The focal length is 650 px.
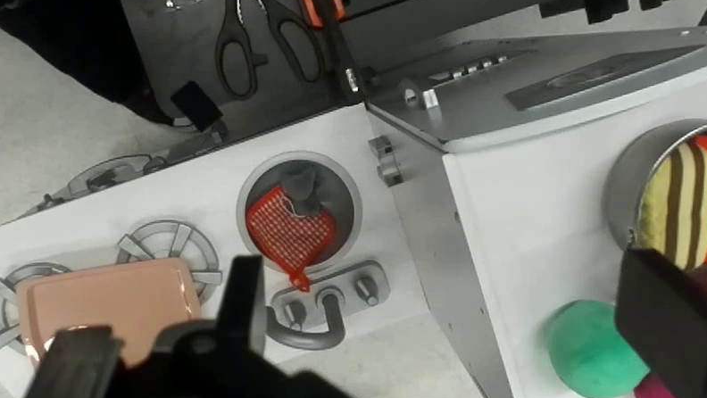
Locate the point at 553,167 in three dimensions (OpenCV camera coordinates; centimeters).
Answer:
(14.4, -2.3, 47.8)

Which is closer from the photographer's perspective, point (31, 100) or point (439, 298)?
point (439, 298)

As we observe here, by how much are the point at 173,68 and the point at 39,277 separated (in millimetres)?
413

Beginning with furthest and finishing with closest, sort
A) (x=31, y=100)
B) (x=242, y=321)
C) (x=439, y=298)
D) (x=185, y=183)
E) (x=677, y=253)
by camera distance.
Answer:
(x=31, y=100), (x=185, y=183), (x=439, y=298), (x=677, y=253), (x=242, y=321)

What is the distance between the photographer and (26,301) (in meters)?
0.81

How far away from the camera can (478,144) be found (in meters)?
0.45

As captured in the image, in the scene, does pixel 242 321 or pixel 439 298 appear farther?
pixel 439 298

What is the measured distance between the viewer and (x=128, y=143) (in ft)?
4.14

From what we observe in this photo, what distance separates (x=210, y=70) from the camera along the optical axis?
564 mm

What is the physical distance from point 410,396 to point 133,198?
2.760ft

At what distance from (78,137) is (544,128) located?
3.443 ft

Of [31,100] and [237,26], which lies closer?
[237,26]

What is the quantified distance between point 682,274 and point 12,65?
1313mm

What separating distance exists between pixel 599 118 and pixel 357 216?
1.434 ft

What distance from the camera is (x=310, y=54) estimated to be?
0.57 metres

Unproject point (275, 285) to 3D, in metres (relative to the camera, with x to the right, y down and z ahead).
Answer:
(-0.104, 0.114, 0.861)

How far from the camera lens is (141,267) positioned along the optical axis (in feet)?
2.69

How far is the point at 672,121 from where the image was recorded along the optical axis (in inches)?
18.92

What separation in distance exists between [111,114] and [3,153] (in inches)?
8.81

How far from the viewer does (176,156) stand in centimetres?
91.1

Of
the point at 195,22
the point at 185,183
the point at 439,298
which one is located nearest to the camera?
the point at 195,22

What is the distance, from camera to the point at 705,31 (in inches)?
21.08

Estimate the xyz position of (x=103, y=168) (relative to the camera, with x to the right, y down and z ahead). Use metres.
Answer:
(-0.364, -0.045, 0.937)
